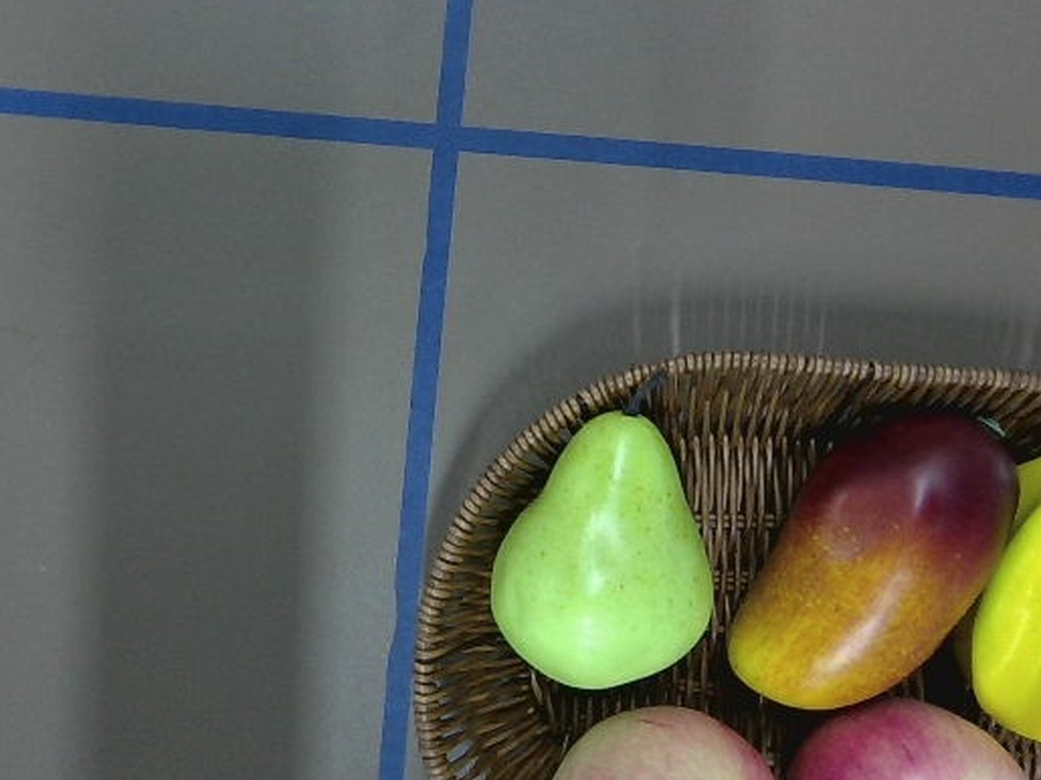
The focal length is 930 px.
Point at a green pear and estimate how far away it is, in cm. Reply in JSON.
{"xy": [599, 582], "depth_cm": 30.0}
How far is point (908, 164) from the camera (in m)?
0.37
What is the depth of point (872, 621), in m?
0.31
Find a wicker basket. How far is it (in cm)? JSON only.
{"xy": [748, 421], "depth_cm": 35.6}
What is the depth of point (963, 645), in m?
0.34
